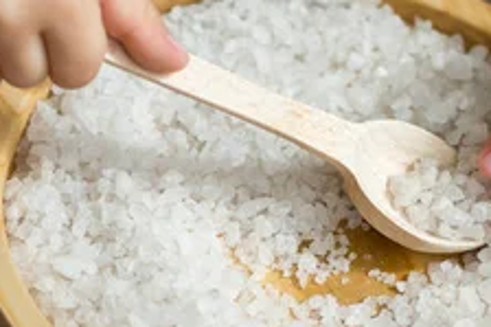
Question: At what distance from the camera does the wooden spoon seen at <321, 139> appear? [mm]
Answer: Its depth is about 730 millimeters.

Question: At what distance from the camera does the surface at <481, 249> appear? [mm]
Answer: Its depth is about 745 millimeters.

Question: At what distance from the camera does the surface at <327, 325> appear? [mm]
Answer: Its depth is about 723 millimeters.

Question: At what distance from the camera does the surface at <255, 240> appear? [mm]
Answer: Its depth is about 734 millimeters.

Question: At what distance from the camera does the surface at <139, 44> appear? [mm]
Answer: Its depth is about 702 millimeters.

